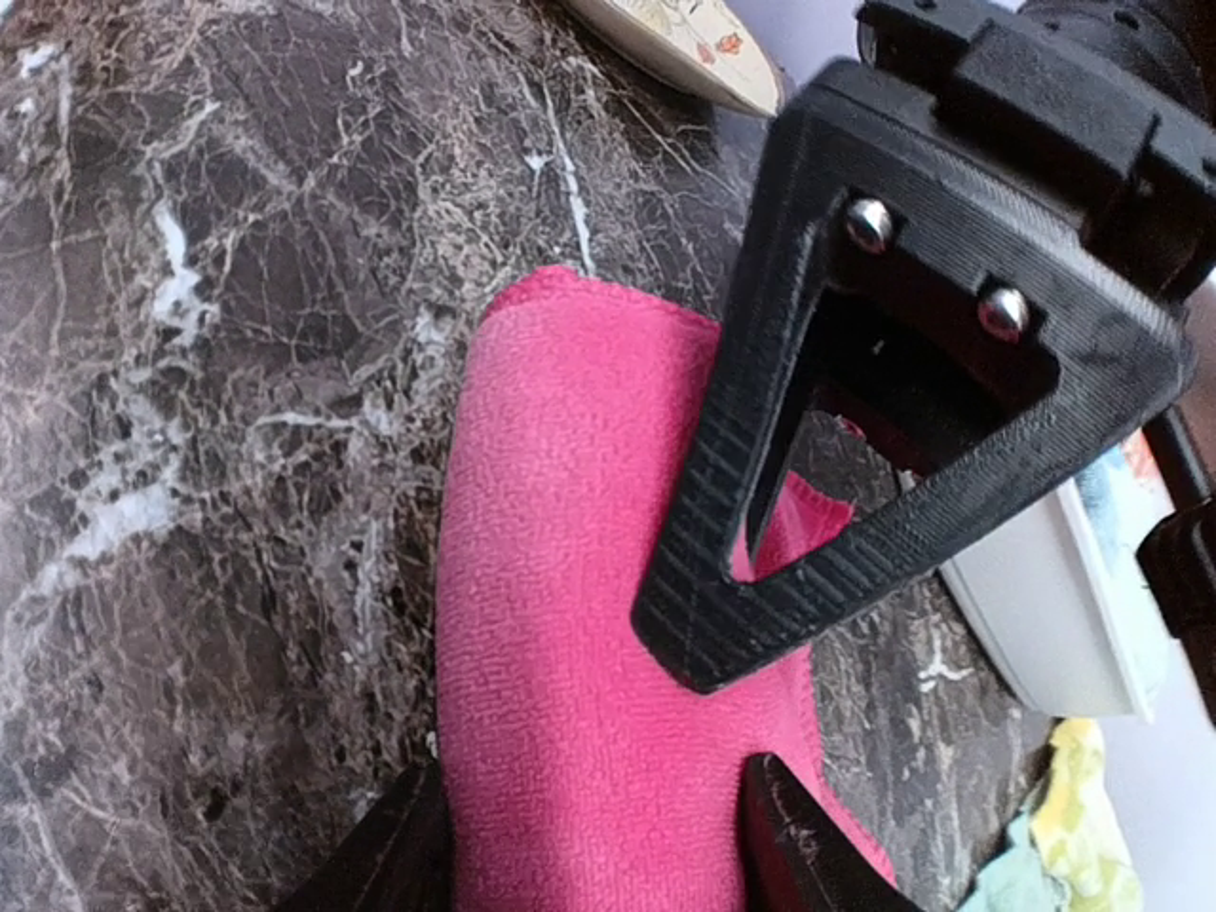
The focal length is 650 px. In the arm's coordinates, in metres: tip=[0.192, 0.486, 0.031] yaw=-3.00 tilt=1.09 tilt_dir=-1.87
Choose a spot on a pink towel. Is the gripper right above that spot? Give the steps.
Pink towel: pixel (593, 774)
Going straight down, the gripper lands at: (592, 788)
Offset right in the image ≈ -0.013 m
Offset up in the image ≈ 0.002 m
Image right, in the arm's axes = (cos(yaw), sin(yaw)) = (cos(-3.00), sin(-3.00)) = (-0.990, -0.141)
Image up, in the arm's axes = (-sin(yaw), cos(yaw)) = (0.141, -0.990)
Move = offset right · image right + offset up · image up = -0.013 · (-0.990, -0.141) + 0.002 · (0.141, -0.990) = (0.013, 0.000) m
Goal = tip + move = (0.192, 0.486) + (0.013, 0.000) = (0.205, 0.486) m
Length of the move = √(0.013² + 0.000²) = 0.013 m
Lined up (within 0.02 m)? 0.013 < 0.02, so yes
